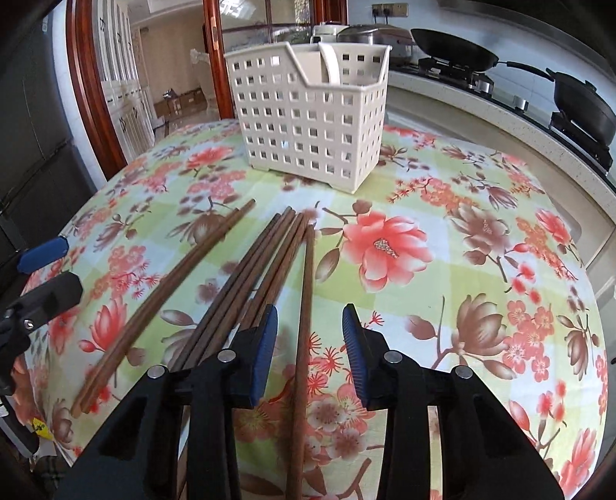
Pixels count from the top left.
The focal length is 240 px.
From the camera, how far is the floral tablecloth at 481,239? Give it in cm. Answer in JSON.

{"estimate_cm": 18.4}

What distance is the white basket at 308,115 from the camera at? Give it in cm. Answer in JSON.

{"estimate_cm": 18.7}

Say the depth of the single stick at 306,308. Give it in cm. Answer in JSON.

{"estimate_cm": 14.9}

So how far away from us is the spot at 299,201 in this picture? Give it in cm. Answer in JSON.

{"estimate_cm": 22.6}

